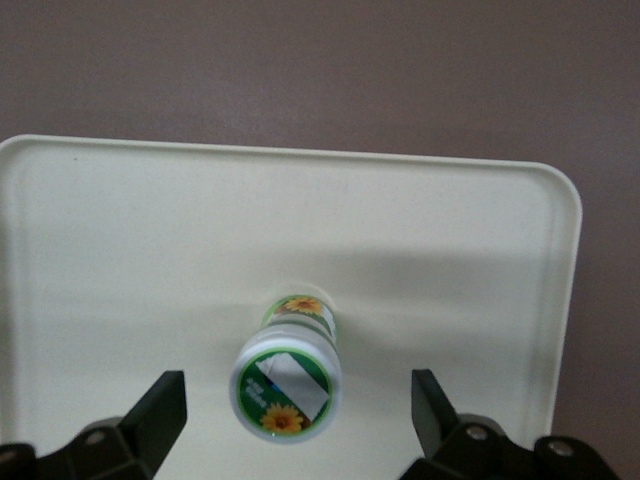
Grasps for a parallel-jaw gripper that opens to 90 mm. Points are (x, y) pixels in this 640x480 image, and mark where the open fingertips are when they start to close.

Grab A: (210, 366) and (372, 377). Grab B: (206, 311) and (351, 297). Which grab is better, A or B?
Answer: A

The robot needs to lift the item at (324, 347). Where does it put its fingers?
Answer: [[223, 347], [359, 381]]

